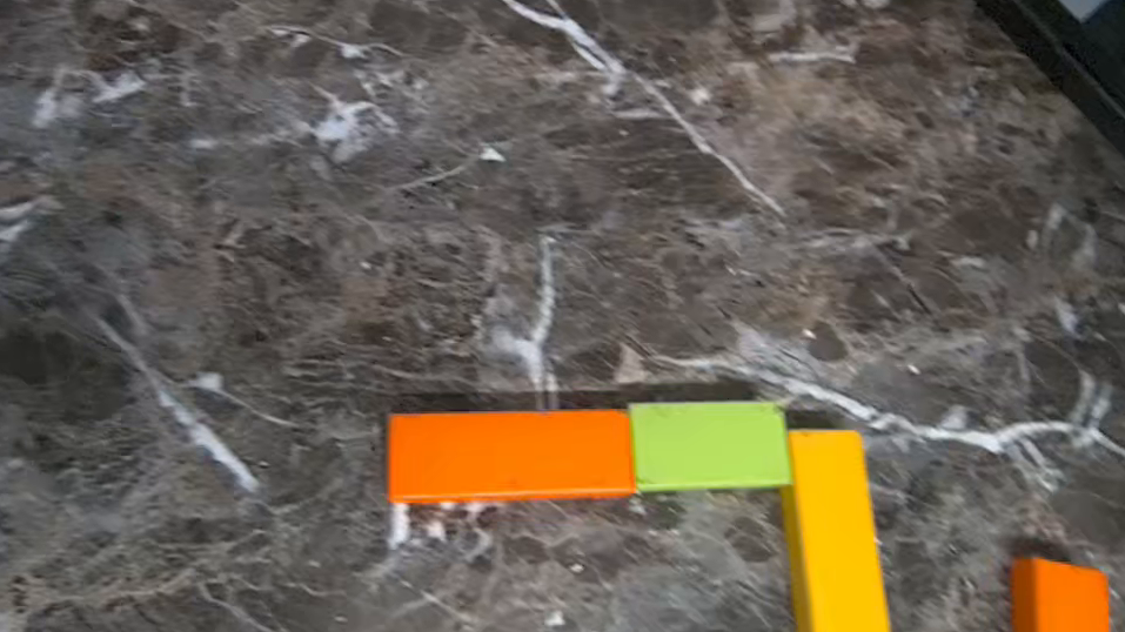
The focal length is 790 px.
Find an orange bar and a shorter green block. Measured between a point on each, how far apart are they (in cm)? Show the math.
Orange bar: pixel (453, 454), depth ~ 28.3 cm
Shorter green block: pixel (703, 443), depth ~ 29.5 cm
Offset in the image plane ~ 9.2 cm
Depth offset = 29.5 - 28.3 = 1.2 cm
Distance = sqrt(offset in the image plane**2 + depth offset**2) = sqrt(9.2**2 + 1.2**2) = 9.3 cm
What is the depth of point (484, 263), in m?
0.32
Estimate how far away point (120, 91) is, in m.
0.32
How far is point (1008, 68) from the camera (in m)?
0.38
